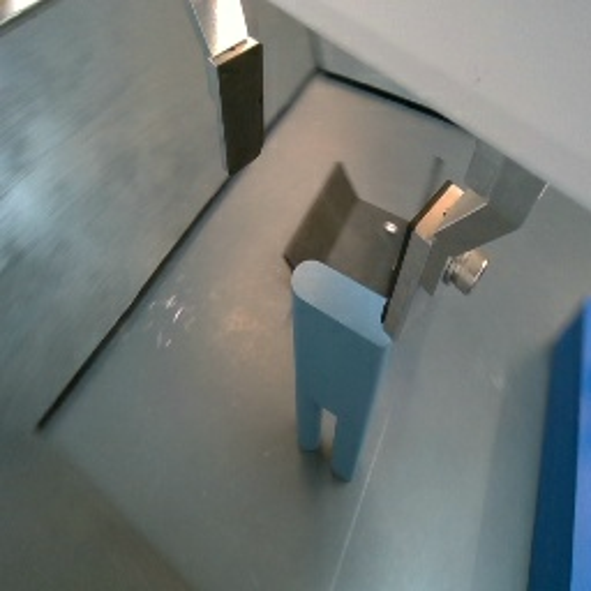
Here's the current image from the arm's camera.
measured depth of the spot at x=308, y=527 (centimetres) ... 26.4
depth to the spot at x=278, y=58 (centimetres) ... 50.8
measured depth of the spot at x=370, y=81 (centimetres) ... 51.9
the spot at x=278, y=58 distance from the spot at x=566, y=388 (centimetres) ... 44.7
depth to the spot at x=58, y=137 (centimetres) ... 33.2
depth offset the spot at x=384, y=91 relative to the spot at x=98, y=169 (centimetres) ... 16.6
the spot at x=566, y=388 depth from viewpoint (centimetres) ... 27.5
